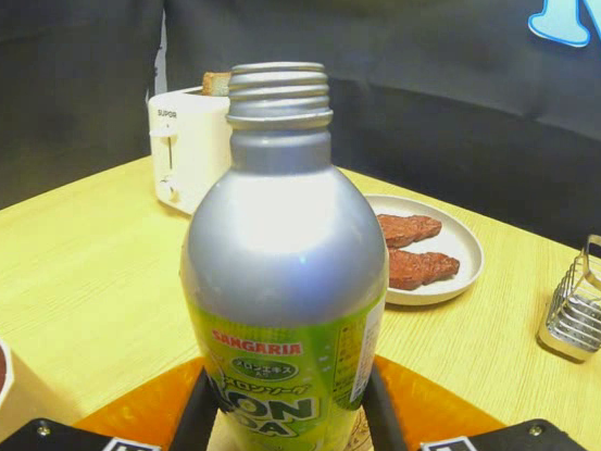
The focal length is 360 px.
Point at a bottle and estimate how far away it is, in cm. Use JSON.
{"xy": [284, 275], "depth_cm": 8.0}
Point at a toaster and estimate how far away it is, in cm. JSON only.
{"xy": [188, 146], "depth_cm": 38.4}
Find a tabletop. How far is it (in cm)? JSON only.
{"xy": [63, 275], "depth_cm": 33.5}
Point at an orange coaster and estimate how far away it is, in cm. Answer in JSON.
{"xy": [146, 411], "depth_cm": 9.4}
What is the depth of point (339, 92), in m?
0.621
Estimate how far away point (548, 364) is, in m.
0.225
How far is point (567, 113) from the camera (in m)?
0.390
